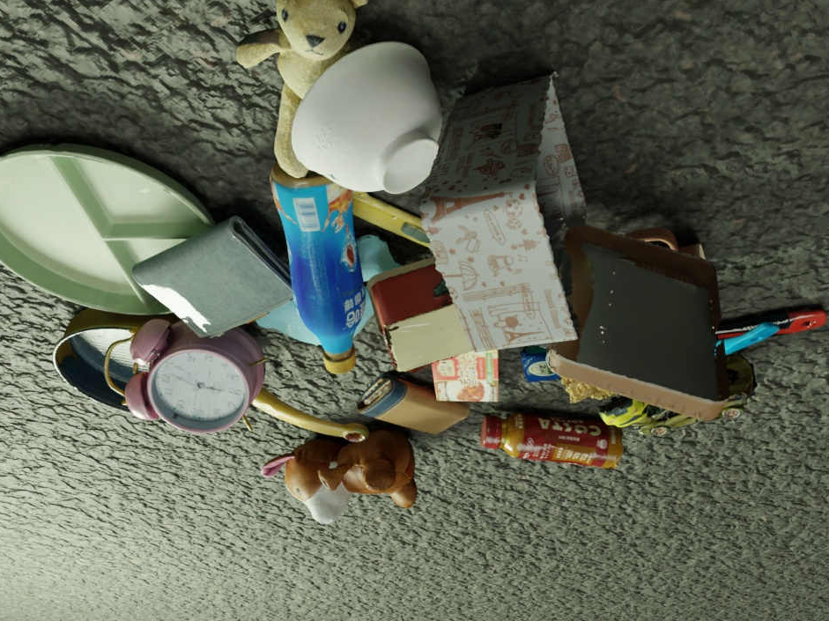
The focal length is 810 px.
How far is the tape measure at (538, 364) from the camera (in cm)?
90.4
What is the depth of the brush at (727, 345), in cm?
81.0
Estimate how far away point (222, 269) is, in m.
0.735
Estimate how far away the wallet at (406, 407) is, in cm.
99.4
